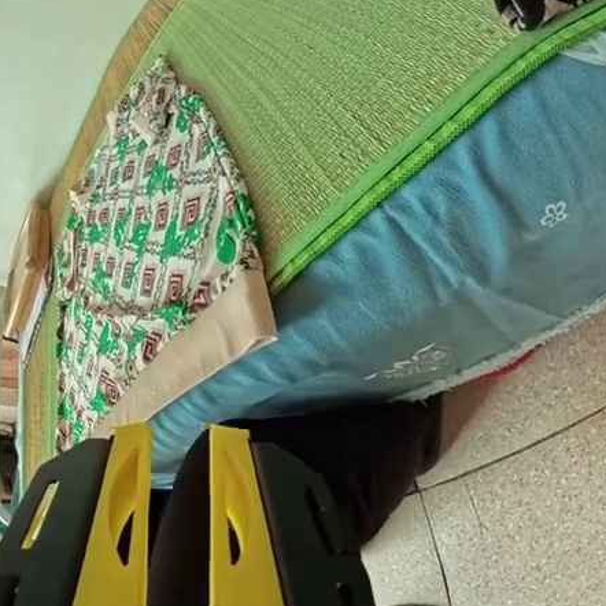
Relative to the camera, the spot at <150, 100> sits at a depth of 0.65 meters.
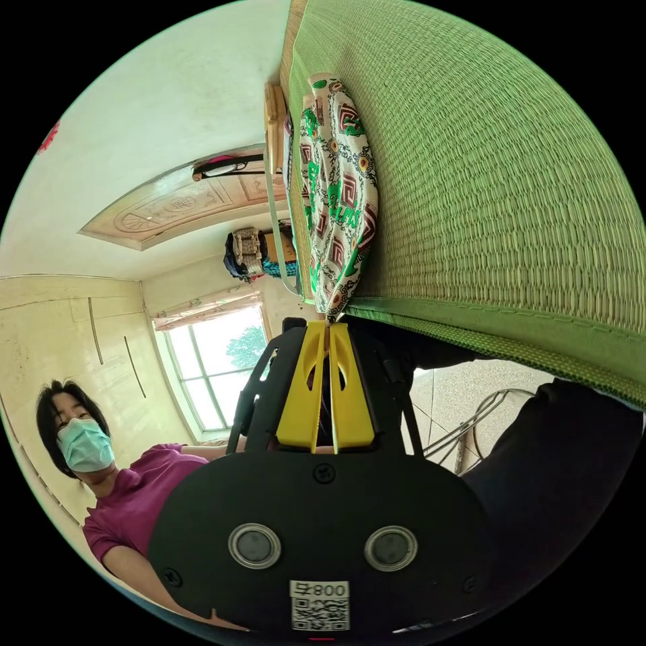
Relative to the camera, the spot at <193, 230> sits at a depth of 1.80 meters.
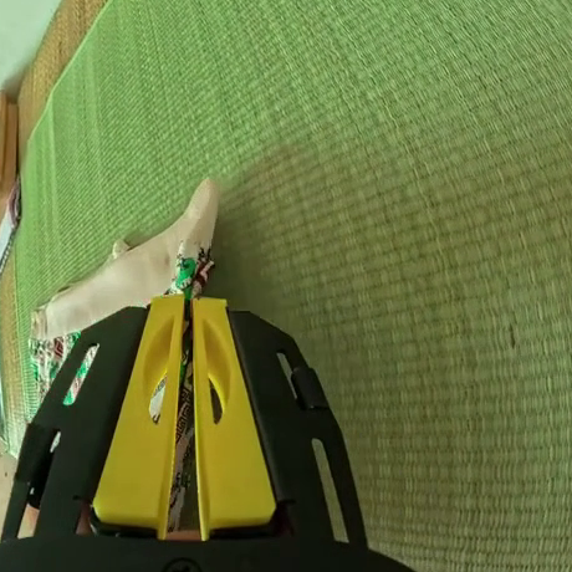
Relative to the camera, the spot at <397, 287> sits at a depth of 0.19 meters.
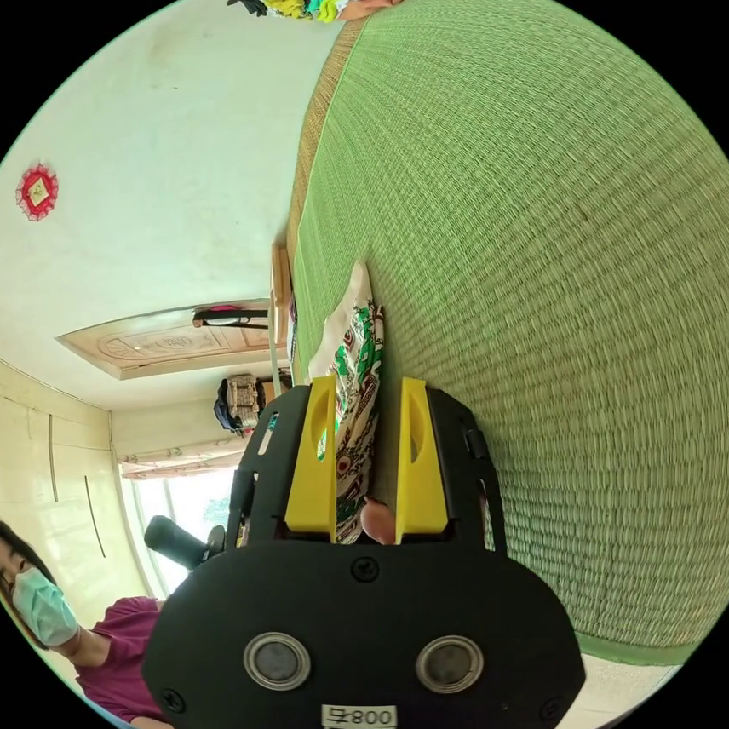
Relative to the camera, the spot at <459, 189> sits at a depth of 0.13 meters.
